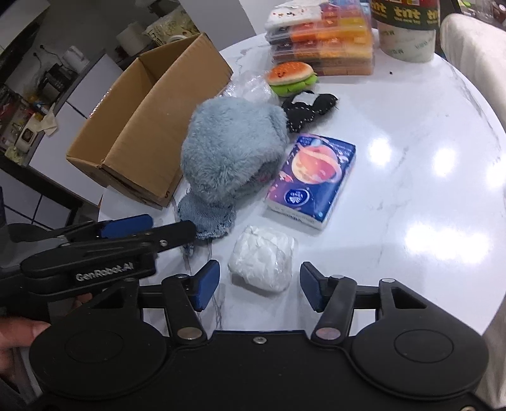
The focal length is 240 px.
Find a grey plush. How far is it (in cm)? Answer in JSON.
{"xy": [236, 142], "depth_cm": 16.4}
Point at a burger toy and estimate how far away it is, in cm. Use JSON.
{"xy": [292, 77], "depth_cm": 22.5}
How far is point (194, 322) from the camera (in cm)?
6.2
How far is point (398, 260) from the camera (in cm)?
15.1
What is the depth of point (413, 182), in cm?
16.7
